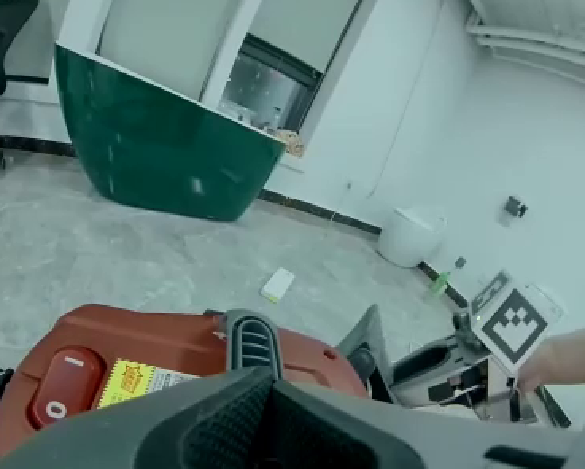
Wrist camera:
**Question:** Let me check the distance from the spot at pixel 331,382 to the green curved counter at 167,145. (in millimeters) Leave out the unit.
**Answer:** 1083

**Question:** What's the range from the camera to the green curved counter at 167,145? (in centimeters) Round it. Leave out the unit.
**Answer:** 94

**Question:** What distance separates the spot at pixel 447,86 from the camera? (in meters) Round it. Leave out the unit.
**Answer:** 2.18

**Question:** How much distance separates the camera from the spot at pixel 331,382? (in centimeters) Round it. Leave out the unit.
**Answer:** 15

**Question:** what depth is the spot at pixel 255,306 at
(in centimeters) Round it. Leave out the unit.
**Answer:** 84

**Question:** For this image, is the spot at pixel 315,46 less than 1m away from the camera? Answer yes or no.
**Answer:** No

